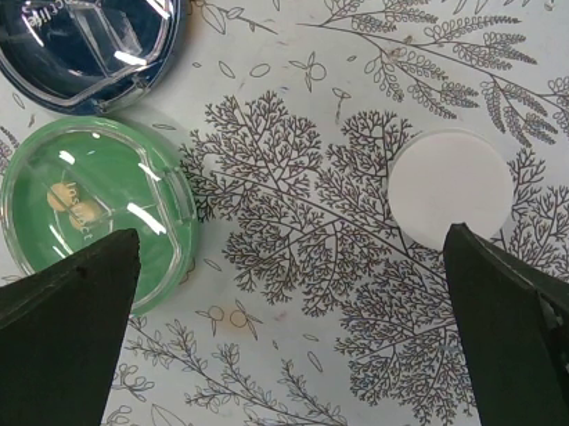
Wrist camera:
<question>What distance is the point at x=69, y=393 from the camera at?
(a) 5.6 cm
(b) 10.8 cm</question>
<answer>(b) 10.8 cm</answer>
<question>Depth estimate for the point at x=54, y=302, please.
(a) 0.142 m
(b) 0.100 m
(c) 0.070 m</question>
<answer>(b) 0.100 m</answer>
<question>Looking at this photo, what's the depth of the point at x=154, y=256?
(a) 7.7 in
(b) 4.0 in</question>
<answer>(a) 7.7 in</answer>
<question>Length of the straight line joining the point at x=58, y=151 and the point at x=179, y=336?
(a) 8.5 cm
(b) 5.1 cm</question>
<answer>(a) 8.5 cm</answer>
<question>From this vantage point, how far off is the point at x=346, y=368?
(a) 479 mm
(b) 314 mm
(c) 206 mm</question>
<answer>(c) 206 mm</answer>
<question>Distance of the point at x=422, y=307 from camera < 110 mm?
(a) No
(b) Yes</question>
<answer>(a) No</answer>
